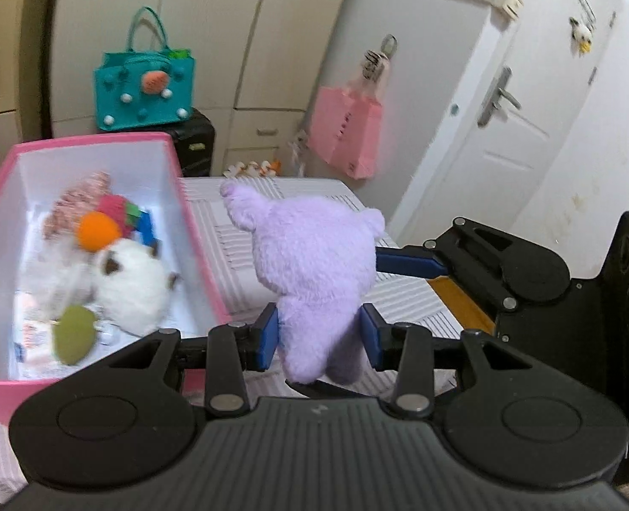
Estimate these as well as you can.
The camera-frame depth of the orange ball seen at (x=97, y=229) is 245 mm.
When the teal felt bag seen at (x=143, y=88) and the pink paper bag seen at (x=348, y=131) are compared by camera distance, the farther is the pink paper bag.
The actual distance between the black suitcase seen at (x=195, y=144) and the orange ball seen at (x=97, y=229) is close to 757 mm.
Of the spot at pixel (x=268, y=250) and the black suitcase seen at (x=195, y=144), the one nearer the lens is the spot at pixel (x=268, y=250).
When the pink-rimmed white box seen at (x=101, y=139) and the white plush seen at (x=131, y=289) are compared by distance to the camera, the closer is the white plush.
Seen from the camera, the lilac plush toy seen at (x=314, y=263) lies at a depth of 153 mm.
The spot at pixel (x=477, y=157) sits 980 mm from the camera.
